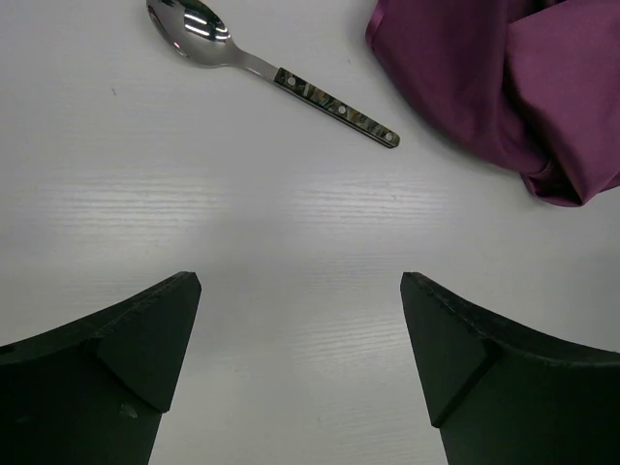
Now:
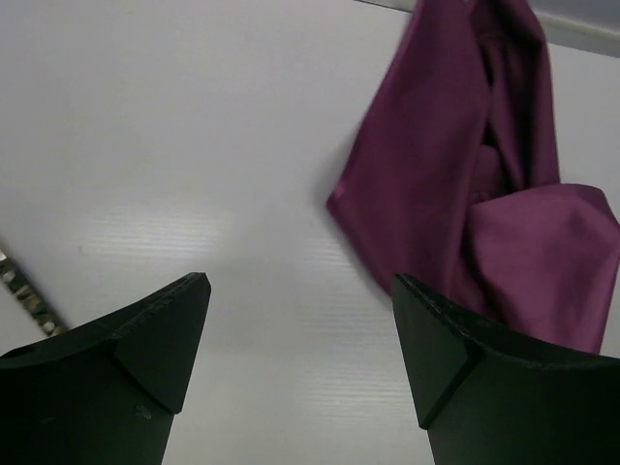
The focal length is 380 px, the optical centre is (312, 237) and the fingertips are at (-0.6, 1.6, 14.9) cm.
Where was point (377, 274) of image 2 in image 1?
[425, 112]
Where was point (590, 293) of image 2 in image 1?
out of view
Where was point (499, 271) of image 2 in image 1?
[538, 92]
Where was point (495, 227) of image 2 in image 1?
[533, 45]
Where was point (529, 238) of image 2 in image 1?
[568, 51]
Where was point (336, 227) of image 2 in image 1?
[376, 61]
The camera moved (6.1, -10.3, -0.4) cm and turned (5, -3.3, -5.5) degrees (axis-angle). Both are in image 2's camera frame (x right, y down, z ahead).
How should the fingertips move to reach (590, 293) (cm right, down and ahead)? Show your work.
In image 1: out of view, so can't triangulate
Estimated depth ~ 29.5 cm
Right of the camera ~ 21.9 cm
Down from the camera ~ 4.3 cm
Offset = (right, down, depth) - fingertips = (21.9, 4.3, 29.5) - (-0.6, 1.6, 14.9) = (22.5, 2.7, 14.6) cm
Between the fingers? no
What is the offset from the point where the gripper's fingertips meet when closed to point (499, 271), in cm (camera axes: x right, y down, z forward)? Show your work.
In image 1: (538, 92)
Lens distortion: small
With the camera's turn undone = (538, 92) rotated by (-5, 3.3, 5.5) degrees = (574, 147)
Shift in y = 147 - 271 = -124 px
Pixels from centre = 147 - 237 = -90 px
Depth = (focal length * move down - pixels from centre * move ahead) / shift = (380 * (-10.3) - (-90) * (-0.4)) / (-124) = (-3914 - 36) / (-124) = -3950 / (-124) = 31.9 cm
Right of the camera = (x - centre x) * depth / focal length = (499 - 312) * 31.9 / 380 = 15.7 cm
Down from the camera = (y - centre y) * depth / focal length = (271 - 237) * 31.9 / 380 = 2.9 cm
Offset = (right, down, depth) - fingertips = (15.7, 2.9, 31.9) - (-0.6, 1.6, 14.9) = (16.3, 1.3, 17.0) cm
Between the fingers? no
